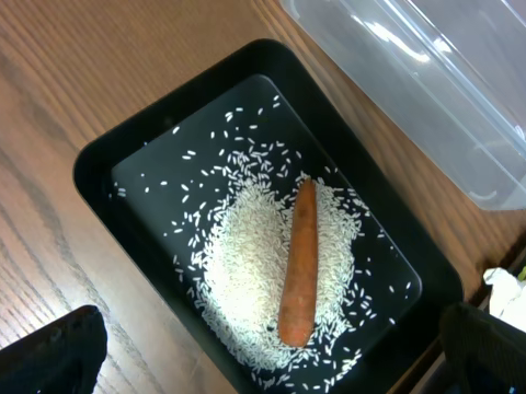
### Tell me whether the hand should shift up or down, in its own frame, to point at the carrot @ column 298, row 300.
Down.

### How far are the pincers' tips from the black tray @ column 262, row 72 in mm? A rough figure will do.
About 251 mm.

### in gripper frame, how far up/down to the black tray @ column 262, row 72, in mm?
Up: 34 mm.

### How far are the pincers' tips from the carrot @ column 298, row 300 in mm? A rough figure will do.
About 175 mm.

